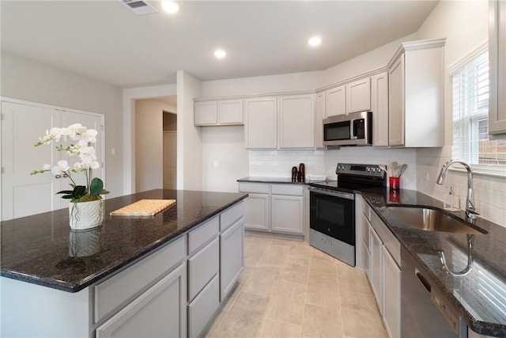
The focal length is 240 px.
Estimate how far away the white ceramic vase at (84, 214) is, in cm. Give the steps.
Opposite edges: (68, 214), (104, 215)
True size ≈ 19.0 cm
Size in pixels = √((104 - 68)² + (215 - 214)²) = 36 px
Distance from the camera = focal length · true size / size in pixels = 240 · 19.0 / 36 = 126.7 cm
